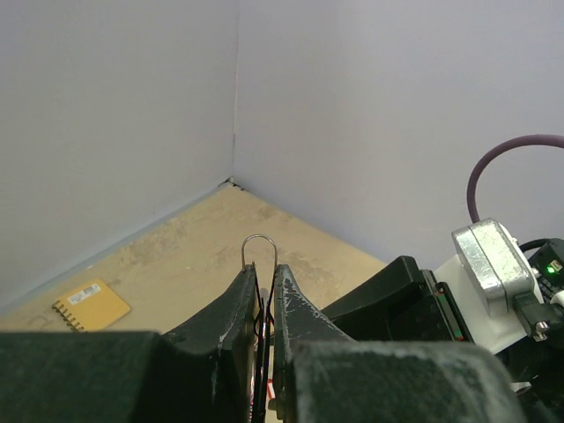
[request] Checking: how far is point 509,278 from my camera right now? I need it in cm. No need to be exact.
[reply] 17 cm.
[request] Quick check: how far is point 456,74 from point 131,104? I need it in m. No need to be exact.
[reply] 0.57 m.
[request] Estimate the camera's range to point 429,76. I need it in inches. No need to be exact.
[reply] 23 in.
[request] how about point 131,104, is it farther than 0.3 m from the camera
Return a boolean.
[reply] True
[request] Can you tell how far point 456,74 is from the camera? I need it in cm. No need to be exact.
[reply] 57 cm.
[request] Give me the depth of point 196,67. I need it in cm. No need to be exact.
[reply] 72 cm.
